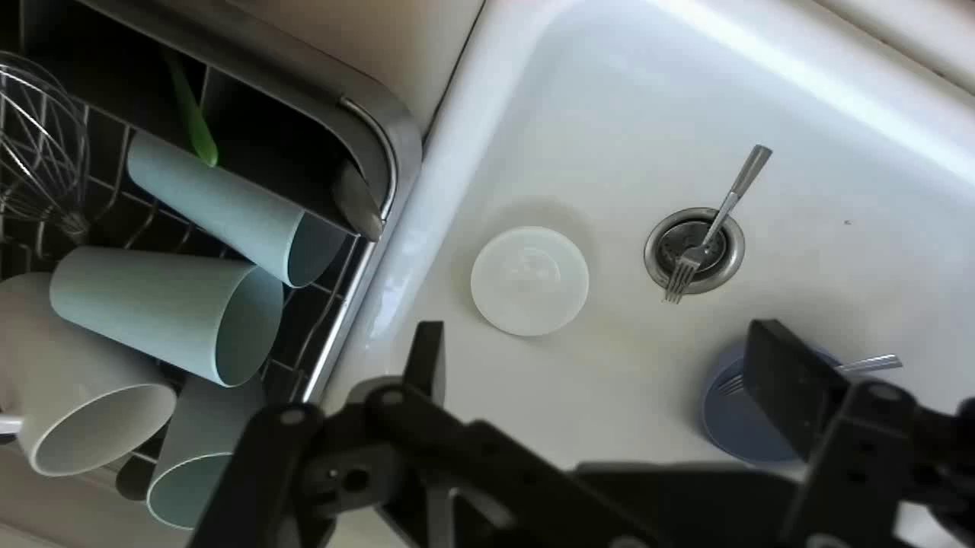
Q: Please estimate how far the white dish at (529, 281) lies from the white sink at (608, 176). Measure in m.
A: ~0.149 meters
Q: Range to the fork, in m?
A: ~0.640 meters
Q: Am I right that the white dish is wider than 0.2 meters? Yes or no?
A: No
Q: Check which of the white sink and the plate rack is farther from the camera.
A: The white sink
Q: please estimate depth for the blue bowl
Measure in m.
A: ~0.688 meters
